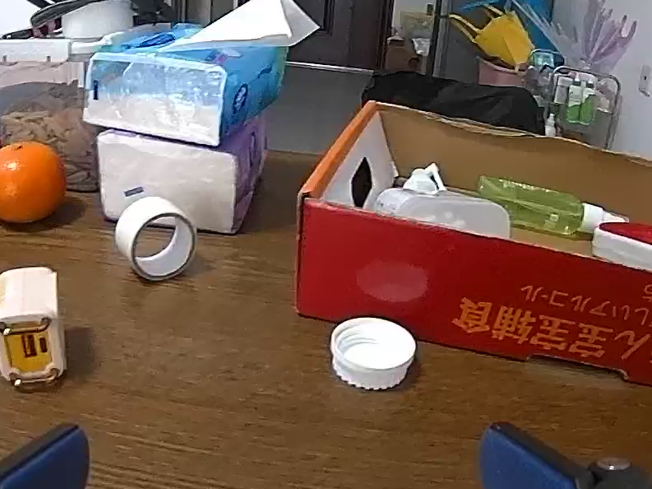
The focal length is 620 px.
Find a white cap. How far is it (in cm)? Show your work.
Pixel: (373, 353)
Edge pixels: (330, 354), (415, 354)
Size in the image = 415 − 330 = 85 px
Actual size ≈ 4.1 cm
Depth = focal length × actual size ÷ size in the image = 620 × 4.1 ÷ 85 = 29.9 cm
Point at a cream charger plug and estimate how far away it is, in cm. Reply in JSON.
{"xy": [25, 337], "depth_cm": 26.5}
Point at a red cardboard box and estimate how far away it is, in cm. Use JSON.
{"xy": [538, 306], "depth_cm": 29.5}
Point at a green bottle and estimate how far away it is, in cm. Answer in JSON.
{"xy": [534, 205], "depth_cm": 45.5}
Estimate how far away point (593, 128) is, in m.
1.810
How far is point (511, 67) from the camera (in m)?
2.382
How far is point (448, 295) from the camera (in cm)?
30.7
